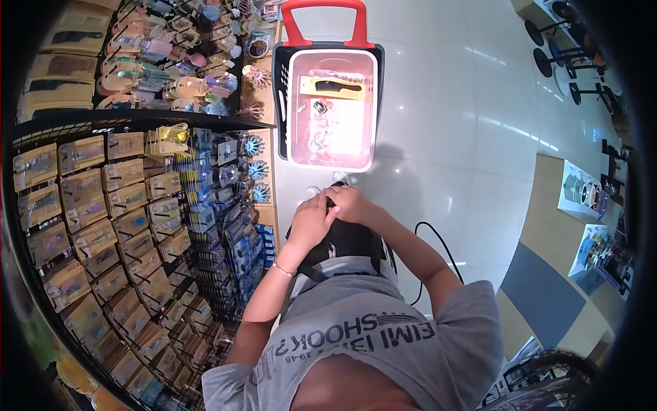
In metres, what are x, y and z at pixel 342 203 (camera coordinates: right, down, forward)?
(0.048, -0.006, 0.441)

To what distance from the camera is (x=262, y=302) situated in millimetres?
375

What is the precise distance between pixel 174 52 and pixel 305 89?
550 millimetres

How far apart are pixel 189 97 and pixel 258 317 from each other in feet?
2.292

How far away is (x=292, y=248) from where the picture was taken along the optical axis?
39.1cm

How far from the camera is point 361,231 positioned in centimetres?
55.5

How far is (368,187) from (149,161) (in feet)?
3.901

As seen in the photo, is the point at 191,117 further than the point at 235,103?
No

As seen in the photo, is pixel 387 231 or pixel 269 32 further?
pixel 269 32

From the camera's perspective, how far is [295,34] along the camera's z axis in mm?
496

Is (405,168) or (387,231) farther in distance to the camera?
(405,168)

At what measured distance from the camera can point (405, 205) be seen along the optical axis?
123.4 centimetres

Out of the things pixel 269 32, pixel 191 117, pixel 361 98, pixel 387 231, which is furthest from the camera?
pixel 269 32

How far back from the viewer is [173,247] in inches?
24.99

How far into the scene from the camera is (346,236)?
563mm

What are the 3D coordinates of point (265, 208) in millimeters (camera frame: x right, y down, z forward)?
(-357, 19, 1375)

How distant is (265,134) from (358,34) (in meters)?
0.887

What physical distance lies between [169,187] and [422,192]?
1.292 meters

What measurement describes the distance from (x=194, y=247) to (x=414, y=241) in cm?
88.3

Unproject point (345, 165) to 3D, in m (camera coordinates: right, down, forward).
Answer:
(0.115, -0.183, 0.922)

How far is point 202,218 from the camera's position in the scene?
776 mm

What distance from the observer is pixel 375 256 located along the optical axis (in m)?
0.458

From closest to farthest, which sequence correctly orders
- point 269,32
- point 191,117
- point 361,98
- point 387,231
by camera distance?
1. point 387,231
2. point 191,117
3. point 361,98
4. point 269,32
